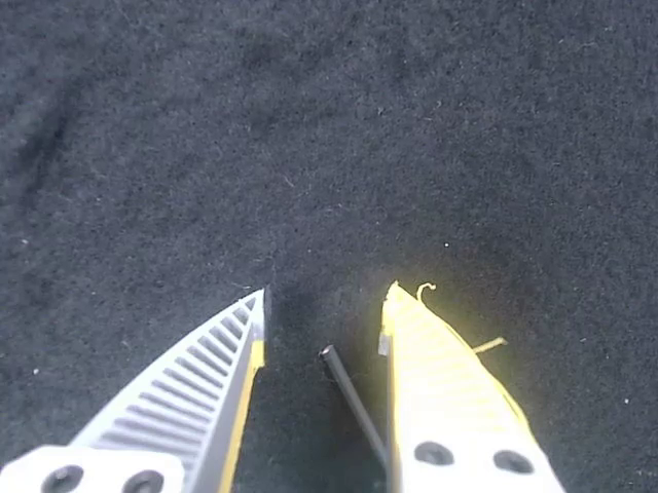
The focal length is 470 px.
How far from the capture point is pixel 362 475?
0.143 m

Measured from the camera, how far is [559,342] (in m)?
0.157

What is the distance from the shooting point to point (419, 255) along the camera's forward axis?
14.6cm

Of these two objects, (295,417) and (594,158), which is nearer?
(295,417)

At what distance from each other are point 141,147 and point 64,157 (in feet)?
0.065

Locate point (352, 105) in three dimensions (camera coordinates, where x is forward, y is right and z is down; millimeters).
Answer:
(142, 11, -41)

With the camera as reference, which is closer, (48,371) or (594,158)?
(48,371)

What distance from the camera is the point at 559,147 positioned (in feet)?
0.515

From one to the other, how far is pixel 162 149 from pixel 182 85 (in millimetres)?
19

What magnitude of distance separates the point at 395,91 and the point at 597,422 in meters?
0.131

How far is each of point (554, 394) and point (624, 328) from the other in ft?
0.115

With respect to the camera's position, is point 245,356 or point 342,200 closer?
point 245,356

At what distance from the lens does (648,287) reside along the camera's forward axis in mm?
165

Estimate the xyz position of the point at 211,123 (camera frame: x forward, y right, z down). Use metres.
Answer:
(0.133, -0.030, -0.033)

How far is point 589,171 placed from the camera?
15.9 cm

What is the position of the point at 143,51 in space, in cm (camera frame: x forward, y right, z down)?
(12.9, -4.8, -5.2)

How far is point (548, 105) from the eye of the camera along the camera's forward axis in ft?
0.512

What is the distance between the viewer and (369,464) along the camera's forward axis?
143 mm

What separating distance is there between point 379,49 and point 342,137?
30 millimetres

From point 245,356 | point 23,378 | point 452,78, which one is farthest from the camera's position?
point 452,78

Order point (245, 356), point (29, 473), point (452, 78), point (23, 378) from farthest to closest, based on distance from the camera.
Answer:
point (452, 78)
point (23, 378)
point (245, 356)
point (29, 473)

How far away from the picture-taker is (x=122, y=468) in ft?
0.213

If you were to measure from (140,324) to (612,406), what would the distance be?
6.22 inches
